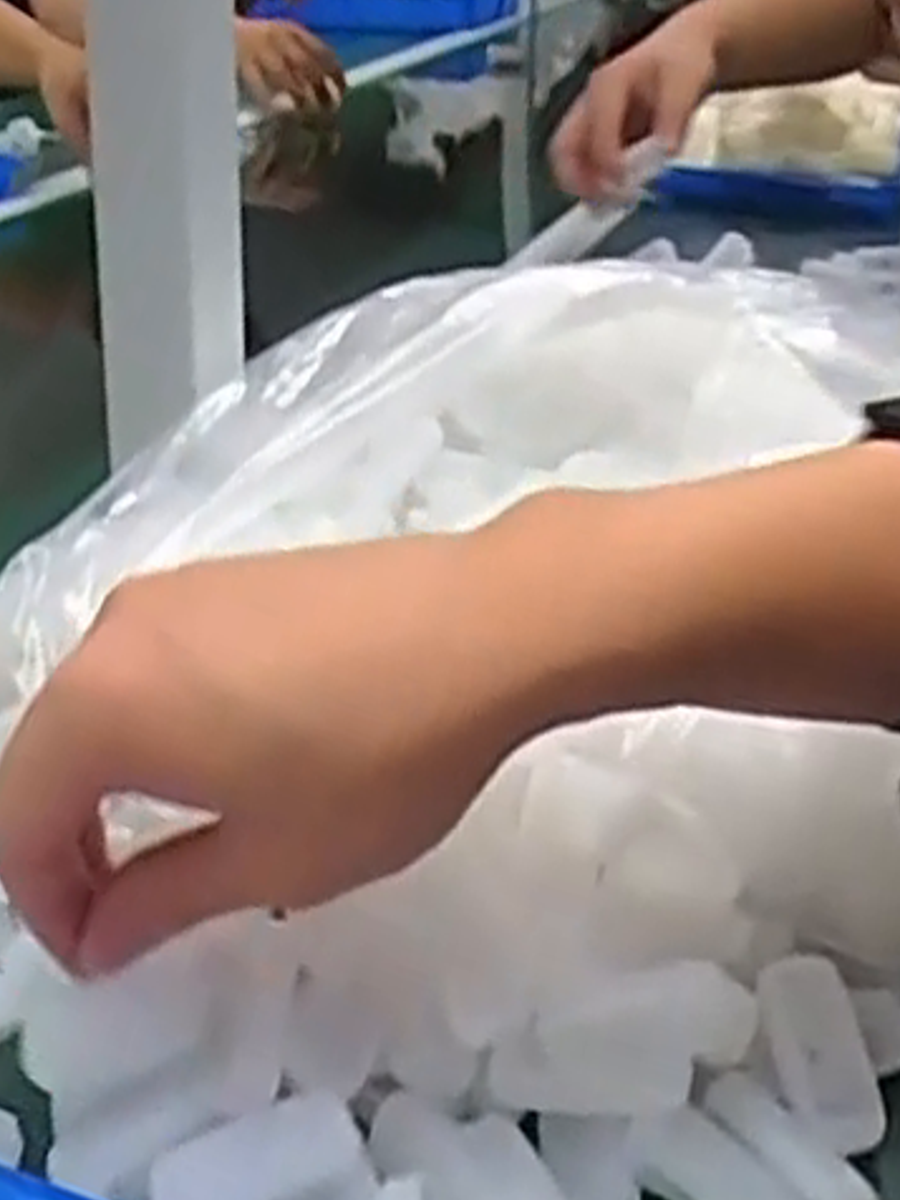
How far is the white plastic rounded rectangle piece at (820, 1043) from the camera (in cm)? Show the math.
Opposite edges: (786, 957), (852, 1155)
Actual span ≈ 4.8 cm
Span in pixels = √((852 − 786)² + (1155 − 957)²) = 209 px
Focal length ≈ 1650 px
Depth = focal length × actual span ÷ span in pixels = 1650 × 4.8 ÷ 209 = 37.9 cm
